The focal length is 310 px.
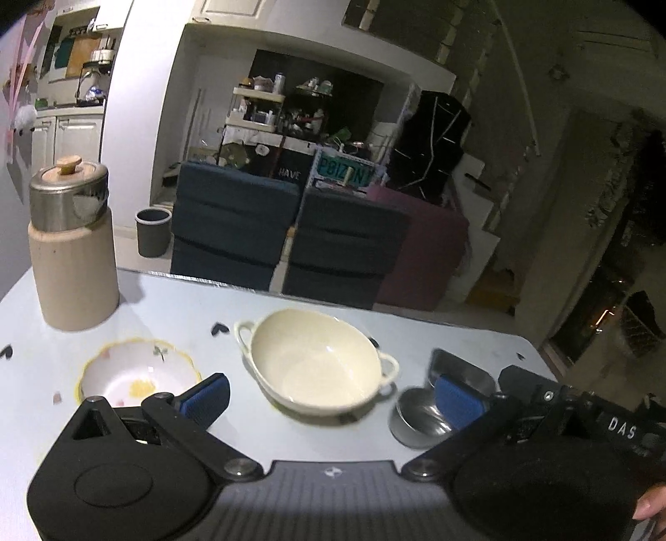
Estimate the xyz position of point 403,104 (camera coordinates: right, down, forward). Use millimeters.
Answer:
(443, -1237, 1610)

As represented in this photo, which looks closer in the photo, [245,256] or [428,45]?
[245,256]

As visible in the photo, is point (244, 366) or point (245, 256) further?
point (245, 256)

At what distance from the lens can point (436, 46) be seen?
137.9 centimetres

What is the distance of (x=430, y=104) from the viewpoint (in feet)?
5.11

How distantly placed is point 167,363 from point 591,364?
271.8 cm

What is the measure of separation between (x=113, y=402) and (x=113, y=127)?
197.9cm

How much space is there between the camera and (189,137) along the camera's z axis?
6.237 feet

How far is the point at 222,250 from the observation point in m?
0.92

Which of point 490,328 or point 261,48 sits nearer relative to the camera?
point 261,48

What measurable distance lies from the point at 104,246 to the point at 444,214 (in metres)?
1.94

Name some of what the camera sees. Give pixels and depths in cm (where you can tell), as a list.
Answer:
- round steel bowl (418,418): 42.0 cm
- white table (175,308): 45.7 cm
- cream two-handled bowl (317,373): 45.1 cm
- steel lid (61,207)

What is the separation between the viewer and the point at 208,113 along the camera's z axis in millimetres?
1837

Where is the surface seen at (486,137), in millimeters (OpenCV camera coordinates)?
(1081, -1162, 1755)

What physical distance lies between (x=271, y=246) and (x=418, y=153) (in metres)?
1.35

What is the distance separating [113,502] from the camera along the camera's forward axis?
1.55 inches

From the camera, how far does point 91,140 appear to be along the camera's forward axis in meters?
1.38

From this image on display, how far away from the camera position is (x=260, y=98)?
1572mm
